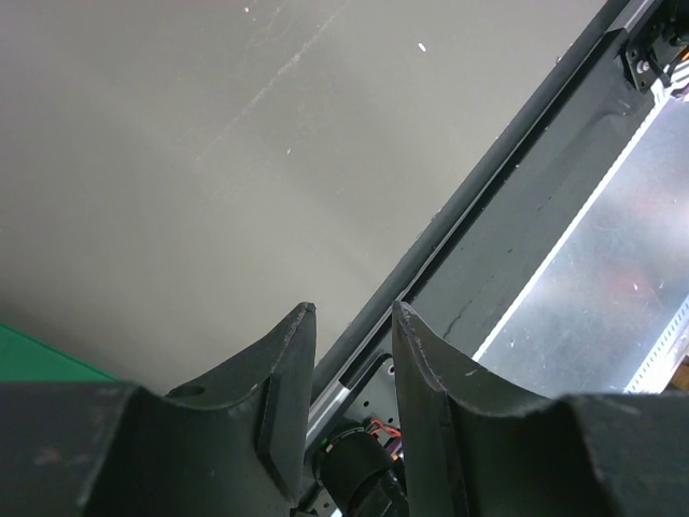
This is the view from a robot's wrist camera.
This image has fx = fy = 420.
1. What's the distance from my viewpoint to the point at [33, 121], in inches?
9.1
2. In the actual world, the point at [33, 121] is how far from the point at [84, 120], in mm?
24
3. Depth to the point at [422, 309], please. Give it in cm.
40.9
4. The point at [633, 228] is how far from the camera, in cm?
55.5
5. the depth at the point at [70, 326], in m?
0.266
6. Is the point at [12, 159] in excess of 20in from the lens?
No.
